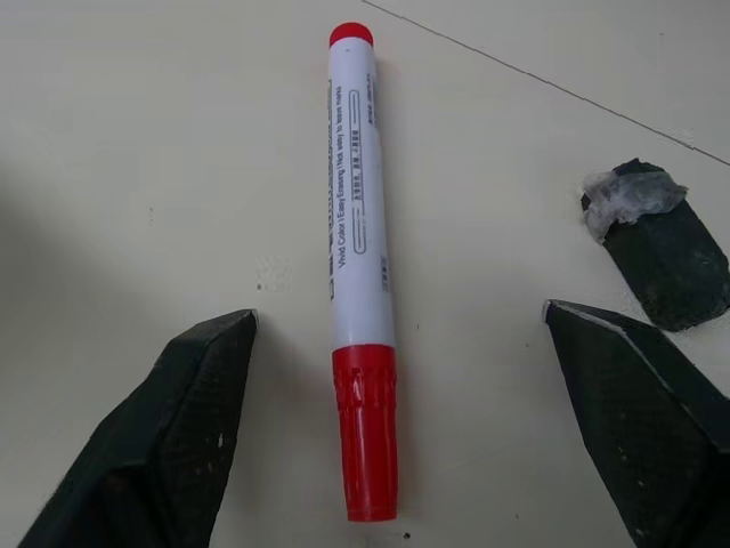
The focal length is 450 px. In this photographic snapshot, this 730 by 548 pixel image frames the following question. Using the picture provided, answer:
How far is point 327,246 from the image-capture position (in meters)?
0.116

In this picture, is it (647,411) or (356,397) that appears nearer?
(647,411)

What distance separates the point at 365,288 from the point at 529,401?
0.044m

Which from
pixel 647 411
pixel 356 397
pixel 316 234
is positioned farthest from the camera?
pixel 316 234

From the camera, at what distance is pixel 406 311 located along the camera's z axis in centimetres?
10.9

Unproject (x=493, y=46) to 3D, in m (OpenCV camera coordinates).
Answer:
(0.046, -0.078, 0.152)

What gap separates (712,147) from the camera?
134 mm

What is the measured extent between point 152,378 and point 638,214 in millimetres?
111

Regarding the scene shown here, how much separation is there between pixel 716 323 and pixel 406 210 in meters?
0.081

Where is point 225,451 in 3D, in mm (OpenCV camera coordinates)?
(-23, 31, 78)

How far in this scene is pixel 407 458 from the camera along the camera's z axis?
0.311ft

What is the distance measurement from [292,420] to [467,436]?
0.123ft

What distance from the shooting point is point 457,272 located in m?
0.113

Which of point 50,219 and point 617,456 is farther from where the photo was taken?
point 50,219

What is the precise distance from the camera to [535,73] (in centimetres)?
14.7

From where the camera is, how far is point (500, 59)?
150 mm

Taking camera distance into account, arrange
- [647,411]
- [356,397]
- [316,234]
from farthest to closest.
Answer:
[316,234] → [356,397] → [647,411]

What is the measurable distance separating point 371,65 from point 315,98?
2.0 centimetres

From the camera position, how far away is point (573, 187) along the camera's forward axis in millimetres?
127

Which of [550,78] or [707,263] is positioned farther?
[550,78]

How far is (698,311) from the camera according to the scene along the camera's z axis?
0.342 ft

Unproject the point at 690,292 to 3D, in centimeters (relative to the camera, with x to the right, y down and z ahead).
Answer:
(7.7, 0.4, 10.3)

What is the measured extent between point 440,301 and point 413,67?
0.082m
